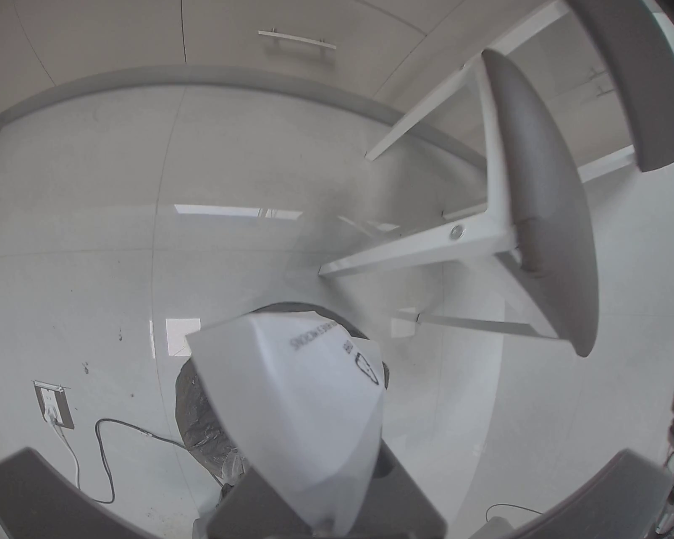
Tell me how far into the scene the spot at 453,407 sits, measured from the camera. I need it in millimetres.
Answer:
approx. 693 mm
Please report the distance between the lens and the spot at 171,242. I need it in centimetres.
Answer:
approx. 37.7 cm
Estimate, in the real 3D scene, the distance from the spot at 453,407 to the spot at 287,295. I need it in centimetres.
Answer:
approx. 77.4 cm
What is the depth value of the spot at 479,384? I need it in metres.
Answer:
approx. 0.769 m
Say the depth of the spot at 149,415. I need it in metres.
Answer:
approx. 0.313 m
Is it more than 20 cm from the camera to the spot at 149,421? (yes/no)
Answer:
yes
